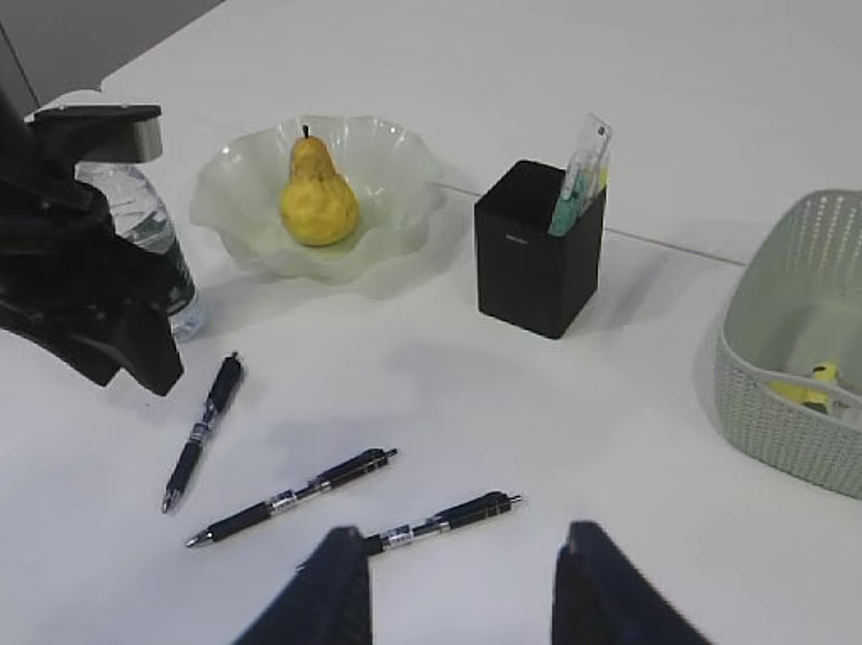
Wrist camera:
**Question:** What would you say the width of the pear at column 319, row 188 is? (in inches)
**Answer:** 2.3 in

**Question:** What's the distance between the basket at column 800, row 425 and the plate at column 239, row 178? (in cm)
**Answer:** 52.9 cm

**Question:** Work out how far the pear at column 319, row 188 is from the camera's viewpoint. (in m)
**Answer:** 0.705 m

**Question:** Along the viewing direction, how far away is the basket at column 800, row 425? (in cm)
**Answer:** 49.6 cm

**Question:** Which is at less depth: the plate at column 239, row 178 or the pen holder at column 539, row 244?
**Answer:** the pen holder

